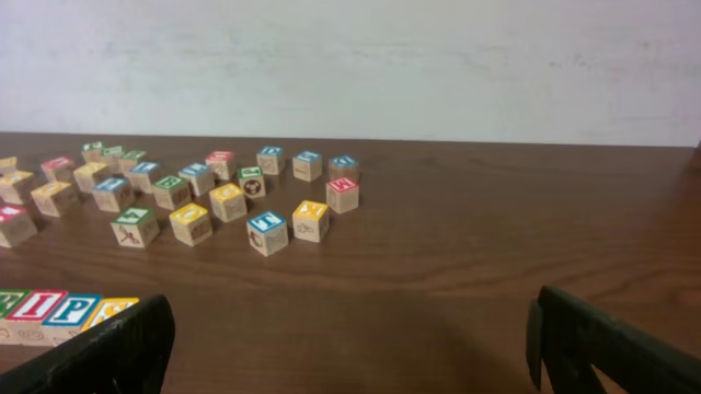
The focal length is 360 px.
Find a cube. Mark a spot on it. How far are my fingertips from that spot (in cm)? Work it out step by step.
Where the fingertips would meet: pixel (346, 325), depth ≈ 9.5 cm
Cube: pixel (268, 239), depth ≈ 35.0 cm
Ahead = object depth − fingertip depth = 35.0 − 9.5 = 25.5 cm
Right of the fingertips ≈ -7.7 cm
Down from the fingertips ≈ 0.9 cm
Distance = √(ahead² + right² + down²) = √(25.5² + (-7.7)² + 0.9²) = 26.7 cm
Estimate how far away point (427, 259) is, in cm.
35.5
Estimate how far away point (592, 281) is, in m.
0.328
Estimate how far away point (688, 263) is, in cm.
34.9
